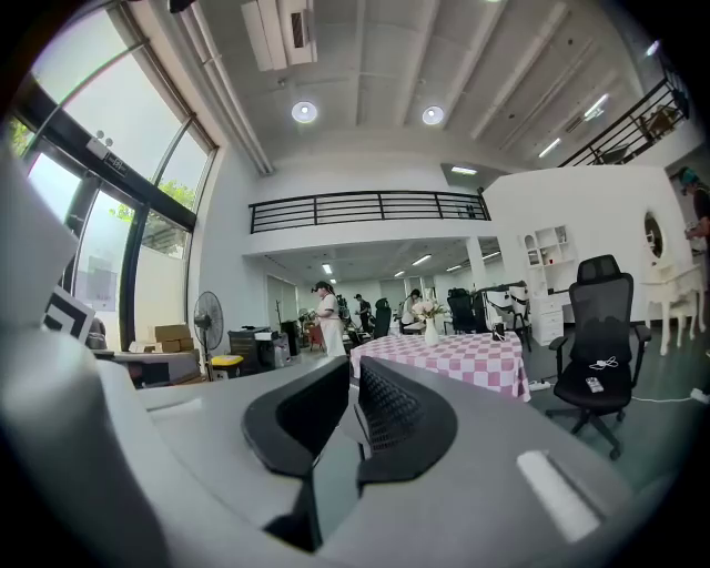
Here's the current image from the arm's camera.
The distance from the camera to the spot at x=402, y=282 comes out to 6.46 meters.
Measured point to point, the spot at x=485, y=315 and the spot at x=320, y=206 are 4.29 meters apart.
Seen from the camera, the spot at x=486, y=385 lies at a depth of 0.64 meters.
